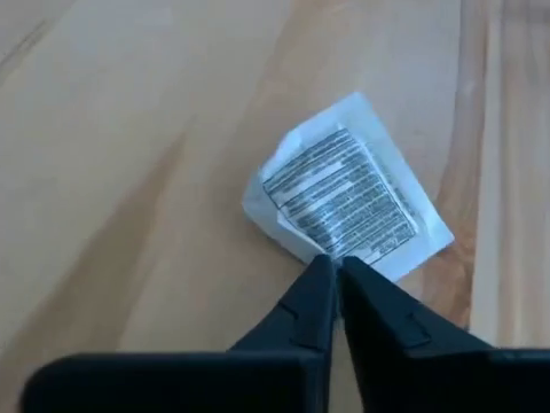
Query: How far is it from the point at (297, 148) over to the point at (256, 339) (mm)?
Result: Somewhere around 63 mm.
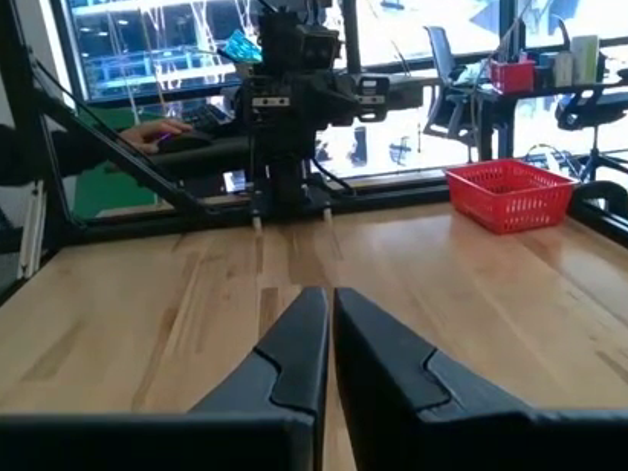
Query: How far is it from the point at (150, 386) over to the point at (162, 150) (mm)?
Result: Somewhere around 707 mm.
